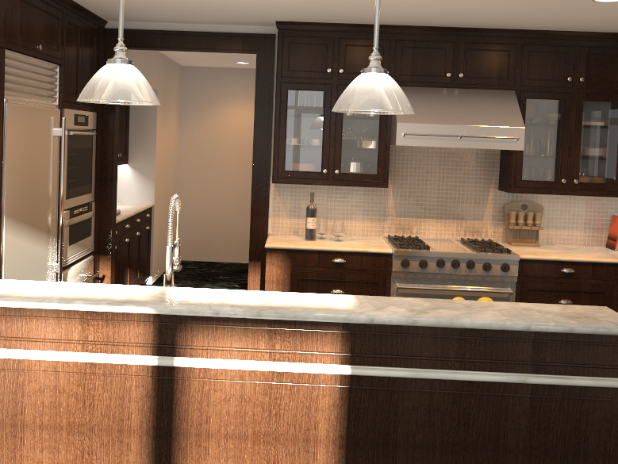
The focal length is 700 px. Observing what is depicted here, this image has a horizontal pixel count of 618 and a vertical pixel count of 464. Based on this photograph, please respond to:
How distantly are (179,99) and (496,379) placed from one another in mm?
7232

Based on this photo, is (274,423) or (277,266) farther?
(277,266)

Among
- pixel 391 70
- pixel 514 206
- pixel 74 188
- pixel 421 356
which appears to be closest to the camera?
pixel 421 356

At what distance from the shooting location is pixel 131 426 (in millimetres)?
2551

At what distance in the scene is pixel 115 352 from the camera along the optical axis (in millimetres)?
2503

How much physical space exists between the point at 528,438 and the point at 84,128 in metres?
3.85

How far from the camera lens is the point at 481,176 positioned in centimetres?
576

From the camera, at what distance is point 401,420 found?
2.56 meters

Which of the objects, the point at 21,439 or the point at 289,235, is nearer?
the point at 21,439

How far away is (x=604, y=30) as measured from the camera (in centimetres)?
524

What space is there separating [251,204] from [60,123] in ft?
5.66

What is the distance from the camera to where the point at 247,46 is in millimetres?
5579

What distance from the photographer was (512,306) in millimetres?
2730

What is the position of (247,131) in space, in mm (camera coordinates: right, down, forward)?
(-809, -1333, 9173)

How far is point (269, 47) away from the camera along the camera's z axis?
220 inches

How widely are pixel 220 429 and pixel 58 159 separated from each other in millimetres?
2762

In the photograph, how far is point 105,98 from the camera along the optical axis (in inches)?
98.6

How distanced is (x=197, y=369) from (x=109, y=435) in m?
0.41

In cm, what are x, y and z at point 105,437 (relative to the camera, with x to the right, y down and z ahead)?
(-73, 73, 255)

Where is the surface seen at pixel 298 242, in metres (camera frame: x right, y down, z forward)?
(-0.08, 0.08, 5.34)

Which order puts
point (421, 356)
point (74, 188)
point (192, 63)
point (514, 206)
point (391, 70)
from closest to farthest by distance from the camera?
point (421, 356) < point (74, 188) < point (391, 70) < point (514, 206) < point (192, 63)

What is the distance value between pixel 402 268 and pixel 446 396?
2.65 meters
